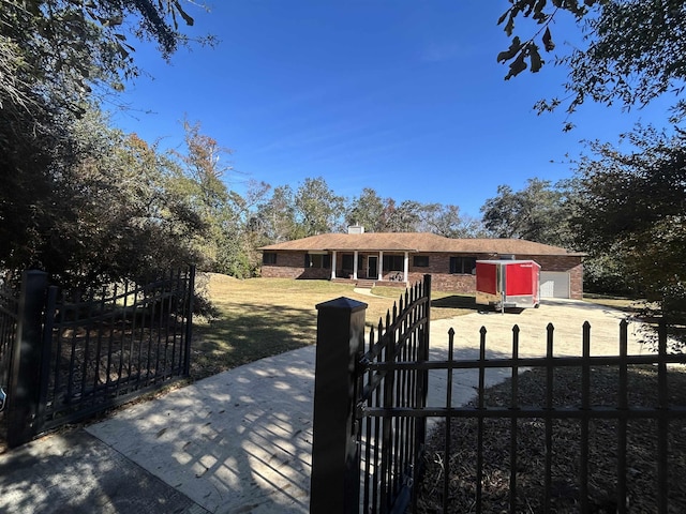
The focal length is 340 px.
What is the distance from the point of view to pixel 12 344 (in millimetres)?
3158

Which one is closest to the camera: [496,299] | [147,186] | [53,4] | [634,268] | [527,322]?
[53,4]

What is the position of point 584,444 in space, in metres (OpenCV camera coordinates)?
(1.10, 0.85, 1.53)

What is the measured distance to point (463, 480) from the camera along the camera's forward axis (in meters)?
2.48

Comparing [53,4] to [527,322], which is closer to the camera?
[53,4]

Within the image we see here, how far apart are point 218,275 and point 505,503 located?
24.7 m

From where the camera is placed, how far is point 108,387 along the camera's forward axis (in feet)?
11.9

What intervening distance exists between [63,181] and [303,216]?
3925 cm

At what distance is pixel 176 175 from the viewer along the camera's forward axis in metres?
23.2

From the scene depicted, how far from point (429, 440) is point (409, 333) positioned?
1.51 meters

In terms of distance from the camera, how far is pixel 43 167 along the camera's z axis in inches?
201

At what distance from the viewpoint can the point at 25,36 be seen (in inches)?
148

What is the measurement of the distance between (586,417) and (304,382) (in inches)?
147

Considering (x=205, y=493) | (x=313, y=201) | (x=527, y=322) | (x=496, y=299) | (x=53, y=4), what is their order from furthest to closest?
1. (x=313, y=201)
2. (x=496, y=299)
3. (x=527, y=322)
4. (x=53, y=4)
5. (x=205, y=493)

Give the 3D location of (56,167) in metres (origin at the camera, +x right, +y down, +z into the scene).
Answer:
(-4.57, -1.43, 5.38)

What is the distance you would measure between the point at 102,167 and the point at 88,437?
5.34 m

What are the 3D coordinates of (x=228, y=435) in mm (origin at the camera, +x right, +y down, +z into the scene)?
(-1079, 1687, 3191)

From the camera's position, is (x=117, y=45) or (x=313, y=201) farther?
(x=313, y=201)

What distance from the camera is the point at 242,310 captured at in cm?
1125

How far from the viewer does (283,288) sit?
20.2 meters

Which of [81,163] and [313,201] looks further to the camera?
[313,201]

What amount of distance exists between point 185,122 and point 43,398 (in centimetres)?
2983

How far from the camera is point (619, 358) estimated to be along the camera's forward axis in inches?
55.7
